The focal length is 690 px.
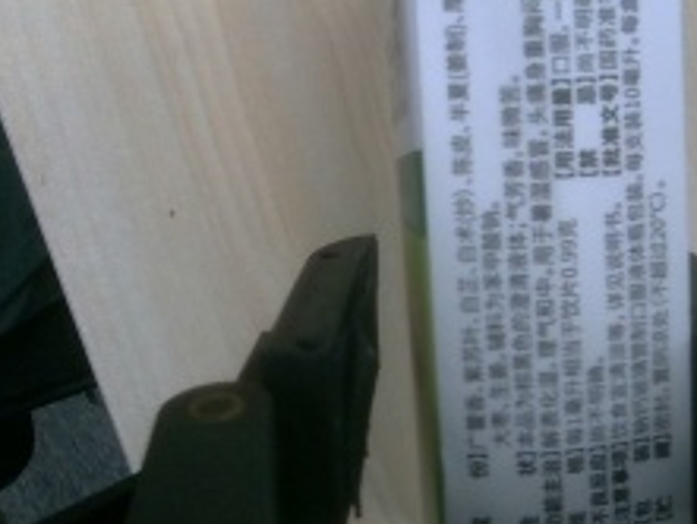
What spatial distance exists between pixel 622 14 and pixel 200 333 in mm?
129

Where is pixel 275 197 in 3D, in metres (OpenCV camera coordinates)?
(-0.016, -0.015, 0.165)

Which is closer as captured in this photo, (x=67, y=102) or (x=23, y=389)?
(x=67, y=102)

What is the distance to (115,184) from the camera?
0.544ft

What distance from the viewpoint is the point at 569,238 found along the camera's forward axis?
0.227 ft

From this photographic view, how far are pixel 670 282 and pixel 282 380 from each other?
0.138 ft

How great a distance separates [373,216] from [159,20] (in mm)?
66

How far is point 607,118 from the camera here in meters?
0.067

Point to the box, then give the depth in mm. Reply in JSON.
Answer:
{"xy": [547, 149], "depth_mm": 68}

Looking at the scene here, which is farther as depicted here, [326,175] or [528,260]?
[326,175]

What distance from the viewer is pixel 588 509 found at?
7.3cm

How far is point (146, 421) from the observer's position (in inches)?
6.83

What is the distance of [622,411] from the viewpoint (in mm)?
70

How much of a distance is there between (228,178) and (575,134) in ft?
0.359

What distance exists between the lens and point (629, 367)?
0.068m

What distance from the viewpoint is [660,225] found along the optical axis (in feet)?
0.225

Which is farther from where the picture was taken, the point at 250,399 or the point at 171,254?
the point at 171,254

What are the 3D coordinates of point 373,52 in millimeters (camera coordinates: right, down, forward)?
(6, -49, 158)
